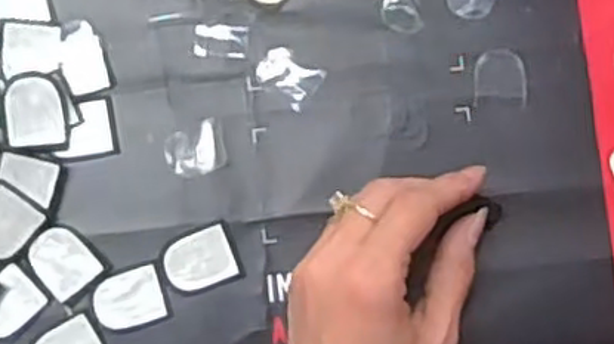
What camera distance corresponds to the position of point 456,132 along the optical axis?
1.349ft

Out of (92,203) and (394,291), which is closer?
(394,291)

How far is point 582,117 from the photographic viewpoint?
0.411 m

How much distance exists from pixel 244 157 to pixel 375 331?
0.368 ft

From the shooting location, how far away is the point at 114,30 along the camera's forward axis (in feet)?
1.369

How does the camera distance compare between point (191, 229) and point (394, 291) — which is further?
point (191, 229)

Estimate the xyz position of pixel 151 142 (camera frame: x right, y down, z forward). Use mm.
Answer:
(-70, -13, 414)

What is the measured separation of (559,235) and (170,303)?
0.586 feet

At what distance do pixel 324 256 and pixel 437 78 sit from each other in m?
0.111

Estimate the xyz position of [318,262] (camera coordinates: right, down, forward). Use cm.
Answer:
(0.5, 3.6, 35.7)

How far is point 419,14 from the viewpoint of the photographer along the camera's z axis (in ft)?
1.370

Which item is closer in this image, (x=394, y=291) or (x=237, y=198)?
(x=394, y=291)

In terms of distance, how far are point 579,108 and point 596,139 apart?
0.055 feet

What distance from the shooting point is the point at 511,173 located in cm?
40.6

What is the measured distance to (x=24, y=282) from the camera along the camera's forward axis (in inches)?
15.97

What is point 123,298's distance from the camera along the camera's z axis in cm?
40.4

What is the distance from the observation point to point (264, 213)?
16.14 inches

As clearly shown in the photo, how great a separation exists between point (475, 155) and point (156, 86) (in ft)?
0.490

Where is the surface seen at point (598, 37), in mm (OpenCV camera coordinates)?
(137, -63, 416)

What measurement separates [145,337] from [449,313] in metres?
0.135

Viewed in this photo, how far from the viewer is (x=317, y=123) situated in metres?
0.415
